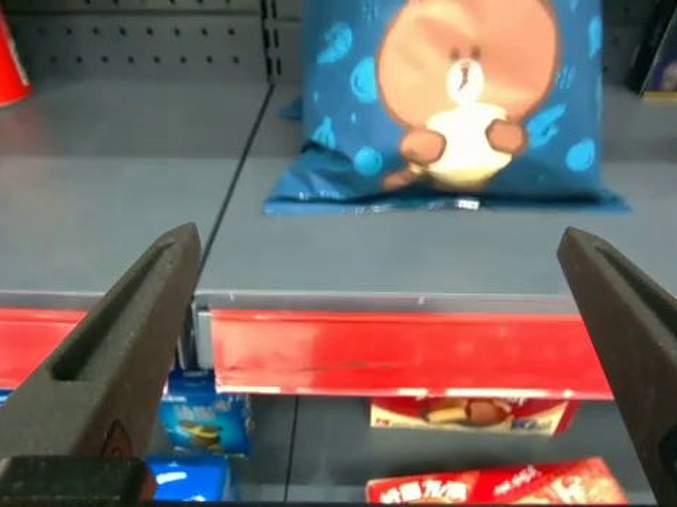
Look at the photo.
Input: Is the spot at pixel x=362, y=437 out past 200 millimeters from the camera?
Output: yes
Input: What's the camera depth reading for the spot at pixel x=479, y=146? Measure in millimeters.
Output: about 236 millimeters
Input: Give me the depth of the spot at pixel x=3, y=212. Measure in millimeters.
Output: about 273 millimeters
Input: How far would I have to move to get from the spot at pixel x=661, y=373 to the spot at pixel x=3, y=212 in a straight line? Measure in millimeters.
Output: about 321 millimeters
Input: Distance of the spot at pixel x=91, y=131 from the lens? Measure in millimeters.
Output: about 353 millimeters
